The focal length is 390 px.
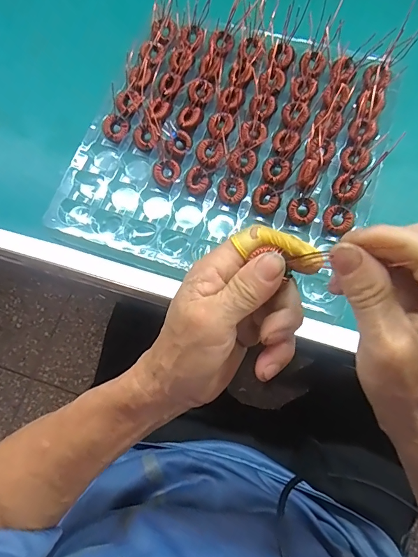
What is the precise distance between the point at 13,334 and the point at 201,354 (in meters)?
1.048

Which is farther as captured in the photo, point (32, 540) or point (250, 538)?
point (250, 538)

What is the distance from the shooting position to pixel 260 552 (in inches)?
12.27

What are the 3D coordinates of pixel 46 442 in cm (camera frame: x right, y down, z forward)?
(-11.3, 11.4, 27.2)

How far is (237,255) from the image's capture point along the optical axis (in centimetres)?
23.8

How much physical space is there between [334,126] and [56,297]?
3.127 ft

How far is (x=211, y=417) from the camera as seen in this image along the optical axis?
0.478 m

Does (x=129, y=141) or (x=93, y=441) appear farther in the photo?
(x=129, y=141)

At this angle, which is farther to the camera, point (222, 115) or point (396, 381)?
point (222, 115)

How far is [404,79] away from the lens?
409 mm

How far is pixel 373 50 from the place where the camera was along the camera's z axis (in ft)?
1.259

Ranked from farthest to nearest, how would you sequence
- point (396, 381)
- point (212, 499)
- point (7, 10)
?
1. point (7, 10)
2. point (212, 499)
3. point (396, 381)

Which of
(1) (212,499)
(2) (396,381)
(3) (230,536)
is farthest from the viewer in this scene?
(1) (212,499)

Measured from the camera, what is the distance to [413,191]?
382 mm

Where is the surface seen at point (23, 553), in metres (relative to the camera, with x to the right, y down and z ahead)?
(-0.125, 0.186, 0.264)

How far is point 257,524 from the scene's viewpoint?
338 mm

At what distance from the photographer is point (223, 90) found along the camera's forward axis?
1.336ft

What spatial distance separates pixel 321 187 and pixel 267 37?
17.8cm

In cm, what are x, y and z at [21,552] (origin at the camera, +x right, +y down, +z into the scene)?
(-12.6, 18.5, 26.4)

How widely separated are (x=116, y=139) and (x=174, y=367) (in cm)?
27.4

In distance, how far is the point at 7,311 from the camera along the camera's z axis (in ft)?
3.688

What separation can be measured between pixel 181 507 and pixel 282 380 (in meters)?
0.684

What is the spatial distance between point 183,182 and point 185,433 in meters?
0.286
